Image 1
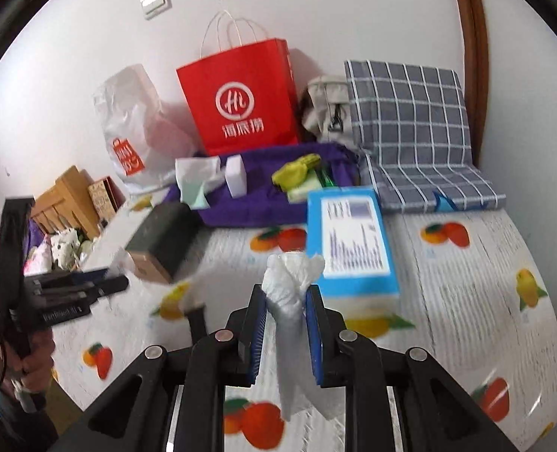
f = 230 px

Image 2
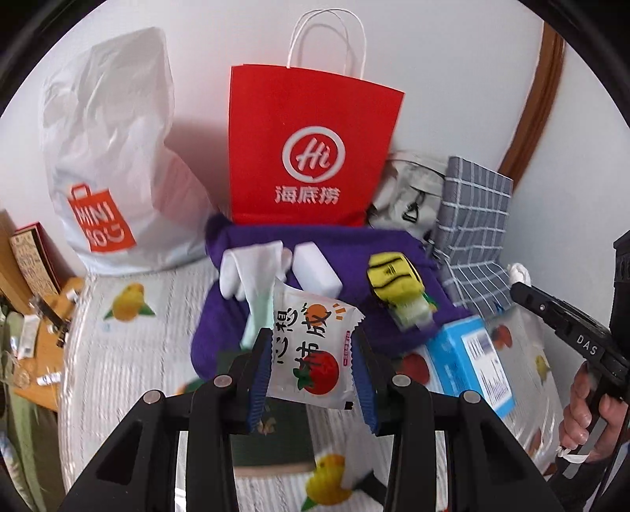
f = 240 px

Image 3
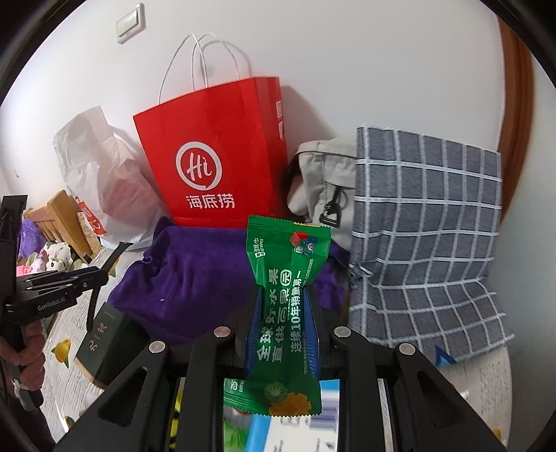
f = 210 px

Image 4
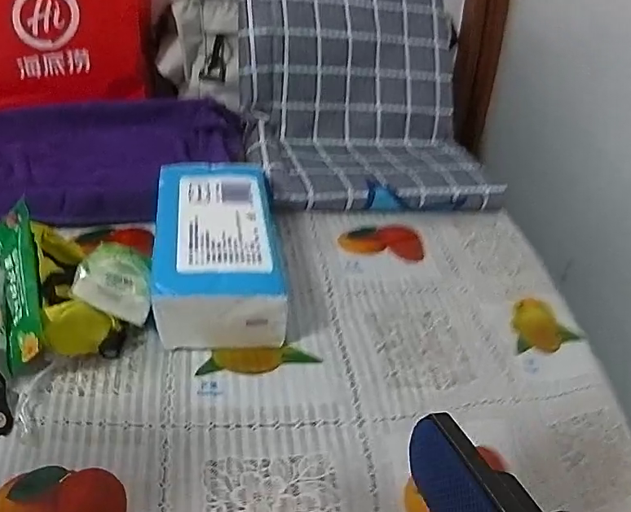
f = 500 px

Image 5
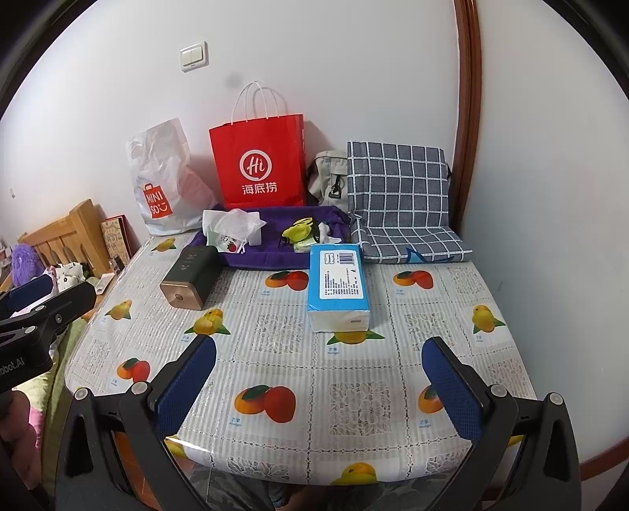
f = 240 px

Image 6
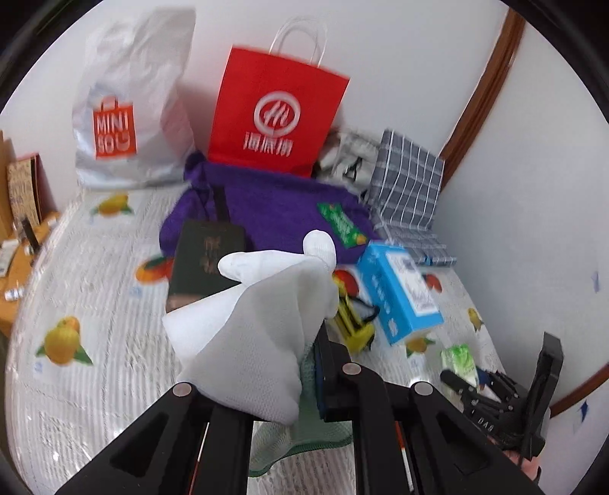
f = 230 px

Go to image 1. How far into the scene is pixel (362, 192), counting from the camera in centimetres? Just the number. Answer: 28.1
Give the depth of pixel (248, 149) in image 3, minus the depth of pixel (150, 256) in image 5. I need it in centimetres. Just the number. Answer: -27.4
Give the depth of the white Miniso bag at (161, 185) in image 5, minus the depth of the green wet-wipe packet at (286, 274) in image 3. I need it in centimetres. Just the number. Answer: 38.2
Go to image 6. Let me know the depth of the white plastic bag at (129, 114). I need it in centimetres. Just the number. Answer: 21.8
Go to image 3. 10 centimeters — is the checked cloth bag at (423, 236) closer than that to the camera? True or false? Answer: false
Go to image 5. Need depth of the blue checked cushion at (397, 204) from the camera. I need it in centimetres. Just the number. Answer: 56.1
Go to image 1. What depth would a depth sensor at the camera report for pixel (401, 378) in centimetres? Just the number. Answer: 5.8
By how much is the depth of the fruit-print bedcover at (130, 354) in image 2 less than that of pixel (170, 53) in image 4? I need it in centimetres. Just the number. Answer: 35.3
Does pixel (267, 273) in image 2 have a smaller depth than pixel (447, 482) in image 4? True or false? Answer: false
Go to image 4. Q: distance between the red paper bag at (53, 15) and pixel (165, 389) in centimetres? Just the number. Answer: 46.5
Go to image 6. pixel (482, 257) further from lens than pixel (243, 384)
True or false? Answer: true
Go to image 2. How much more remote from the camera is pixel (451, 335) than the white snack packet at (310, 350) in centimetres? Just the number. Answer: 15.2
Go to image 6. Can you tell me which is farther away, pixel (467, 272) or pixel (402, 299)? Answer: pixel (467, 272)
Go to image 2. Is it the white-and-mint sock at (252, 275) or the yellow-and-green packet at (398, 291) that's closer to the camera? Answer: white-and-mint sock
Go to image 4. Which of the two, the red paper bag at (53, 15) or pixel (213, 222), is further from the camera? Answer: red paper bag at (53, 15)
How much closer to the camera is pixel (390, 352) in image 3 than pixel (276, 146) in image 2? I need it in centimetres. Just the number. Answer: 21.7
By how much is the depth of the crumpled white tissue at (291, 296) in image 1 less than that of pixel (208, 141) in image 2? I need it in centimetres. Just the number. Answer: 23.1
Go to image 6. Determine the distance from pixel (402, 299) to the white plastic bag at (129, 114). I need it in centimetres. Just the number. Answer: 47.8
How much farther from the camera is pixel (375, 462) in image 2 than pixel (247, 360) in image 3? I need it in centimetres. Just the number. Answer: 14.5
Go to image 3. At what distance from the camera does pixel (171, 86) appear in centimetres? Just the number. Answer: 31.7
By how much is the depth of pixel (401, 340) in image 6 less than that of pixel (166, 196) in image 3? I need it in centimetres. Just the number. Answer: 6.8
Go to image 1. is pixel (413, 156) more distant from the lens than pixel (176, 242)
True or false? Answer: true
